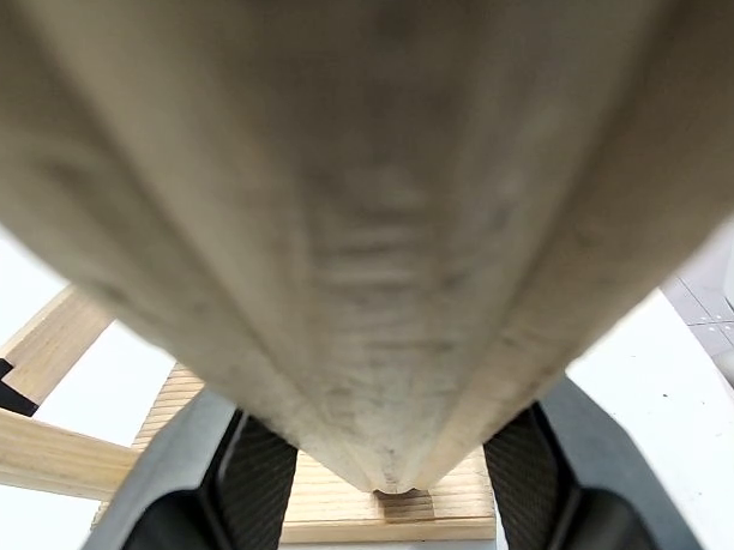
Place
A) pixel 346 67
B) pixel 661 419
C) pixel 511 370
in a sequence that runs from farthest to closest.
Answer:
1. pixel 661 419
2. pixel 511 370
3. pixel 346 67

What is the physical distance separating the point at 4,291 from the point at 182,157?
583 millimetres

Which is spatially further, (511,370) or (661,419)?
(661,419)

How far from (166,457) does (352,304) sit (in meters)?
0.043

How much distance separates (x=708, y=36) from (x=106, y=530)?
8.1 cm

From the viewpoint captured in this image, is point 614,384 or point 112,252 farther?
point 614,384

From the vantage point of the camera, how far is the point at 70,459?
0.146 meters

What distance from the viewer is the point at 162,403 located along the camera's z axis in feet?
0.719

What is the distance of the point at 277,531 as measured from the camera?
7.3cm

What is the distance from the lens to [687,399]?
22.1cm

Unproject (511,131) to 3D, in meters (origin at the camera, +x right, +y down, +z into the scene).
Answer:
(0.011, -0.011, 0.029)

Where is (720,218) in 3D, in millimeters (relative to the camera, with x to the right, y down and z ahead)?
(33, -5, 33)

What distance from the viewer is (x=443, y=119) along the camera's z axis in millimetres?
29

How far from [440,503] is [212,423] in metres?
0.154

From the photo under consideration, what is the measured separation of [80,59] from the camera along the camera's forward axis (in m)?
0.028

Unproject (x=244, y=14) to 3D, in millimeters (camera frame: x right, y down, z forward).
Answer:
(-8, -18, 27)

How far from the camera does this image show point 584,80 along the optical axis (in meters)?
0.027

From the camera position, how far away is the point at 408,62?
0.087 ft

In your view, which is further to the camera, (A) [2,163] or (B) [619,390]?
(B) [619,390]

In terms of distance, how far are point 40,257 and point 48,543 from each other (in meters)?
0.295

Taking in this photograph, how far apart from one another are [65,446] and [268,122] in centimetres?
18.4

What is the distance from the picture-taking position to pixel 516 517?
0.065 meters

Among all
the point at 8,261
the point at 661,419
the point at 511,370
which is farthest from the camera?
the point at 8,261
